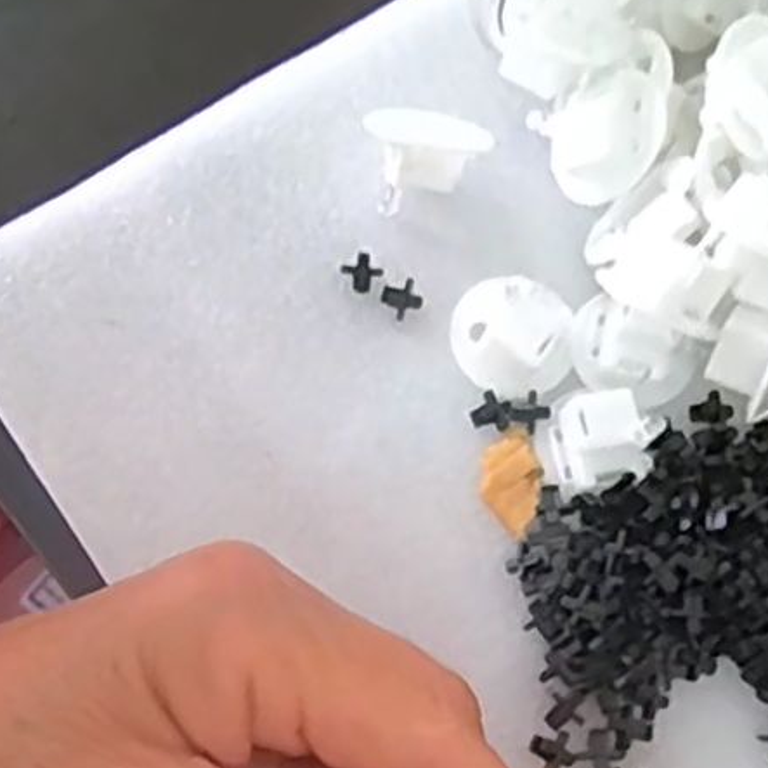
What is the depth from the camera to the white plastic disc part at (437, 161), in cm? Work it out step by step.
Edge pixels: (369, 135), (493, 136)
Physical span across the view ≈ 3.3 cm
Span in pixels = √((493 - 369)² + (136 - 135)²) = 124 px
Focal length ≈ 1050 px
Distance = focal length × physical span / span in pixels = 1050 × 3.3 / 124 = 27.9 cm
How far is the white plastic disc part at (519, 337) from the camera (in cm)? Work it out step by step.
Edge pixels: (449, 334), (570, 334)
Physical span across the view ≈ 3.2 cm
Span in pixels = 570 - 449 = 121 px
Distance = focal length × physical span / span in pixels = 1050 × 3.2 / 121 = 27.8 cm
